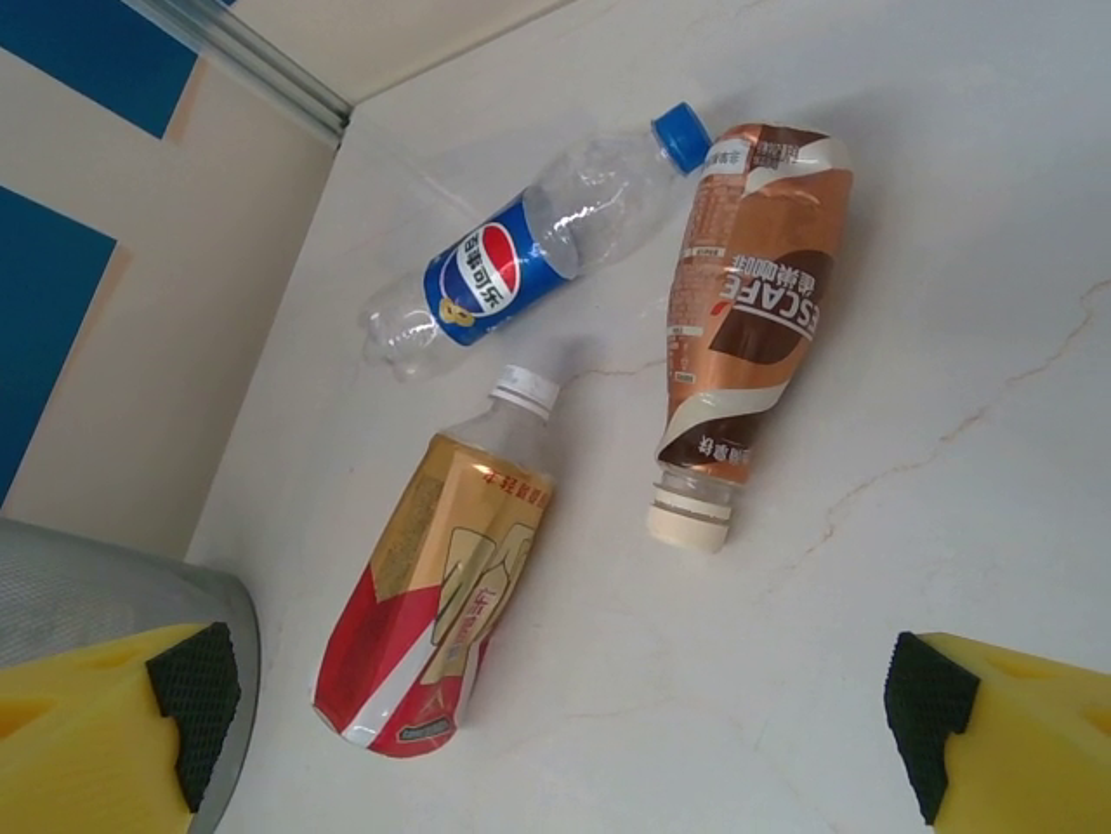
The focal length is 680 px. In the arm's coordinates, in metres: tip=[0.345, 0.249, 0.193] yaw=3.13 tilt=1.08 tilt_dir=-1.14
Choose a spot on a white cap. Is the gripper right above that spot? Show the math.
White cap: at (526, 390)
Where the gripper would land: (906, 715)
Gap right in the picture ≈ -0.130 m
Gap up in the picture ≈ 0.145 m
Picture right, in the arm's axes = (cos(yaw), sin(yaw)) = (cos(3.13), sin(3.13)) = (-1.000, 0.012)
Picture up, in the arm's axes = (-sin(yaw), cos(yaw)) = (-0.012, -1.000)
Move = gap right · picture right + gap up · picture up = -0.130 · (-1.000, 0.012) + 0.145 · (-0.012, -1.000) = (0.128, -0.147) m
Target = tip + move = (0.345, 0.249) + (0.128, -0.147) = (0.473, 0.102) m
Distance to move = √(0.128² + (-0.147)²) = 0.195 m
Lined up (within 0.02 m)? 0.195 ≥ 0.02, so no
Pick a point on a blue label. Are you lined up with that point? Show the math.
Blue label: at (479, 282)
Where the gripper would land: (906, 715)
Gap right in the picture ≈ -0.157 m
Gap up in the picture ≈ 0.215 m
Picture right, in the arm's axes = (cos(yaw), sin(yaw)) = (cos(3.13), sin(3.13)) = (-1.000, 0.012)
Picture up, in the arm's axes = (-sin(yaw), cos(yaw)) = (-0.012, -1.000)
Move = gap right · picture right + gap up · picture up = -0.157 · (-1.000, 0.012) + 0.215 · (-0.012, -1.000) = (0.154, -0.217) m
Target = tip + move = (0.345, 0.249) + (0.154, -0.217) = (0.499, 0.032) m
Distance to move = √(0.154² + (-0.217)²) = 0.266 m
Lined up (within 0.02 m)? 0.266 ≥ 0.02, so no
